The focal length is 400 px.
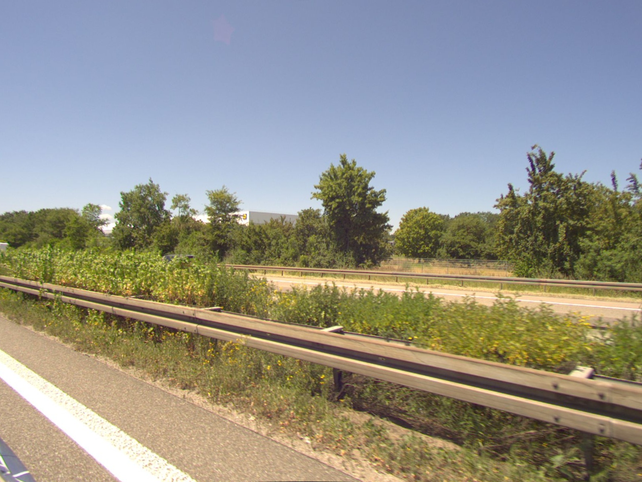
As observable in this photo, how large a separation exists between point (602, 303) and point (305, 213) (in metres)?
64.7

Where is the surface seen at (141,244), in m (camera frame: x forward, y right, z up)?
(52.24, -23.90, -0.46)

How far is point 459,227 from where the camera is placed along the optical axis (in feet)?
196

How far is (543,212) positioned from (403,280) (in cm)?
891

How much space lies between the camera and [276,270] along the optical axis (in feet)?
102

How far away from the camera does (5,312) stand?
8.55m

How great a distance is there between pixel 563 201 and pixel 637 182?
3.45 metres

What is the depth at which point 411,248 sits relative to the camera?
63295mm

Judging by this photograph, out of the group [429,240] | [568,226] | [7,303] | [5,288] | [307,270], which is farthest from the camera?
[429,240]

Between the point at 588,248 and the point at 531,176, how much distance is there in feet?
16.7

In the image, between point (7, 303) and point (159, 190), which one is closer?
point (7, 303)

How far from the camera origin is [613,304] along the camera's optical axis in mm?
16430

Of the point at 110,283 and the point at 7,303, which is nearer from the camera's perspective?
the point at 110,283

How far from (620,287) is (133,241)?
187 ft

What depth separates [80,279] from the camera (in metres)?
7.09

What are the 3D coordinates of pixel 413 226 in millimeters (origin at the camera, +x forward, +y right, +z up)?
(63333, 14527, 2242)

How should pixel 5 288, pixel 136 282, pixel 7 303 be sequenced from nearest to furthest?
pixel 136 282, pixel 7 303, pixel 5 288

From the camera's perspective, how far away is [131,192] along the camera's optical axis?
195ft

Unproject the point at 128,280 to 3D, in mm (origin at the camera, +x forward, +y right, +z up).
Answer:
(6589, -3232, -651)

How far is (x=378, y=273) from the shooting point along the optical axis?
25315 mm

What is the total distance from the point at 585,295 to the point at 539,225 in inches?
173

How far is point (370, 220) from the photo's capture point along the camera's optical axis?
29.8 m
